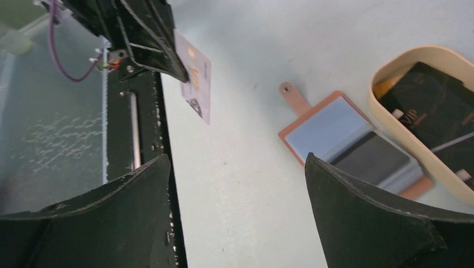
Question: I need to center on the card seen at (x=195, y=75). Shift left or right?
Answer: Left.

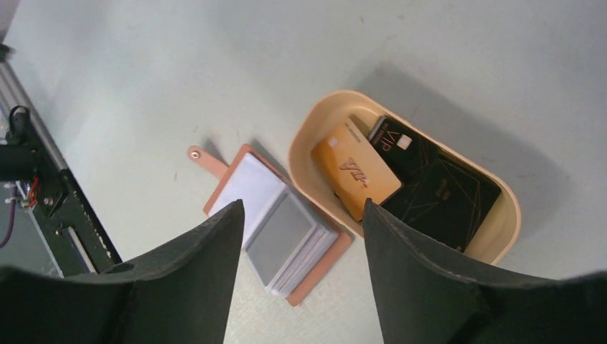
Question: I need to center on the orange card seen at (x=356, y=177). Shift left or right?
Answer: Right.

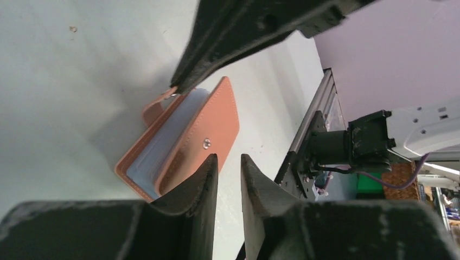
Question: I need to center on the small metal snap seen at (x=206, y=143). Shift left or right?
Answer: Left.

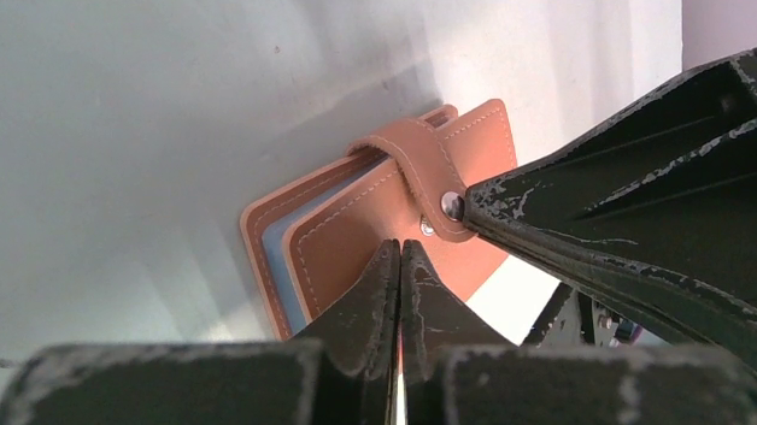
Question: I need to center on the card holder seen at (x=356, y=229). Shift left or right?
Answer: Left.

